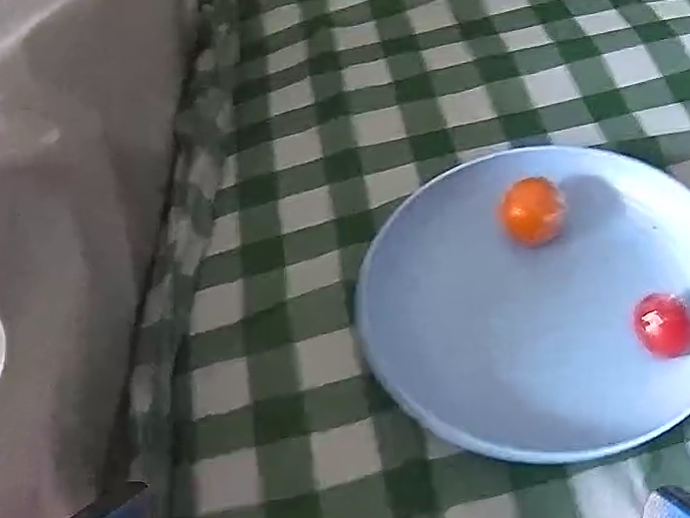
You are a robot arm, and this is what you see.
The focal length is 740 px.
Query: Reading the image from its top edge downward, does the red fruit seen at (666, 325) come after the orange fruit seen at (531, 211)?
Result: yes
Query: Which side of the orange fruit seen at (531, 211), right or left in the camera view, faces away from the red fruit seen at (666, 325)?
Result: left
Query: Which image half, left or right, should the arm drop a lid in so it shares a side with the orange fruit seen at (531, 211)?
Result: right
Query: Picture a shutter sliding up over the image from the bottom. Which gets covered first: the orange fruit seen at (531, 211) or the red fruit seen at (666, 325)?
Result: the red fruit
